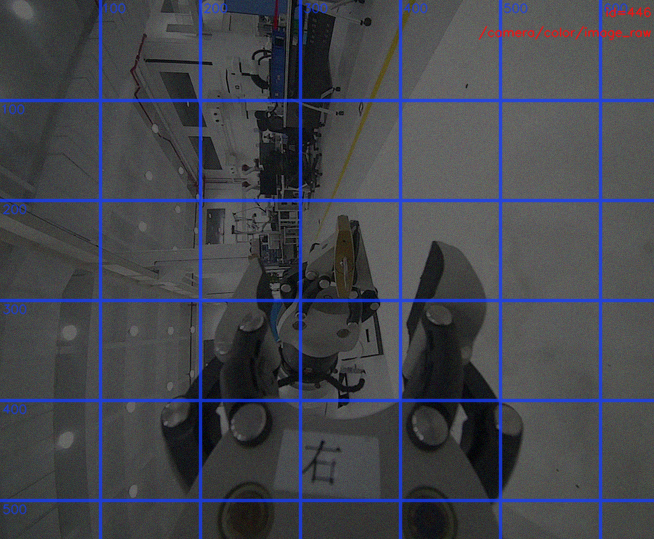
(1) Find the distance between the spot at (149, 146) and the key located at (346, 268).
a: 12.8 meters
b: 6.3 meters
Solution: b: 6.3 meters
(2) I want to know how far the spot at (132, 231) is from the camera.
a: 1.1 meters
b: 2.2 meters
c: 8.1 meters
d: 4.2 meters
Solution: d: 4.2 meters
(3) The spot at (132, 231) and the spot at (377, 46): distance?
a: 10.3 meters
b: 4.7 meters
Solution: b: 4.7 meters
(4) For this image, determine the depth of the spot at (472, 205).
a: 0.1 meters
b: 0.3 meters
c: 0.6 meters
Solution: b: 0.3 meters
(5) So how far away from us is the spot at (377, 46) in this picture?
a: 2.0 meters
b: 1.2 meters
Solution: a: 2.0 meters
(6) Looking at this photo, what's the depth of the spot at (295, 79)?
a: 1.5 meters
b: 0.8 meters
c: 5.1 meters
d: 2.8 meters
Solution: d: 2.8 meters
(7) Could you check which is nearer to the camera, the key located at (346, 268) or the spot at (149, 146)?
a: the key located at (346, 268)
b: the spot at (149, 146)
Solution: a: the key located at (346, 268)
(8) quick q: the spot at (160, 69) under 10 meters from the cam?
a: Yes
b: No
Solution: a: Yes
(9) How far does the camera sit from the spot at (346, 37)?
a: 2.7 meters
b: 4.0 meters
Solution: a: 2.7 meters
